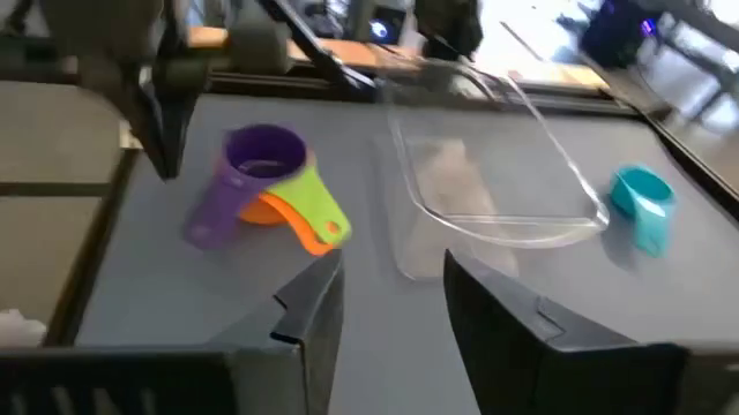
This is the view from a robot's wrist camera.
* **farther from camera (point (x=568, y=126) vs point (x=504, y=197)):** Point (x=568, y=126)
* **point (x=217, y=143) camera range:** 16.2 inches
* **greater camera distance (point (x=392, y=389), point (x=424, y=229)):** Point (x=424, y=229)
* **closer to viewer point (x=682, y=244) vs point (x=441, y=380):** Point (x=441, y=380)
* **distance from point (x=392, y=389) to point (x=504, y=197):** 10.1 inches
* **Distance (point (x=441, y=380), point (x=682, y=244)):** 14.1 inches
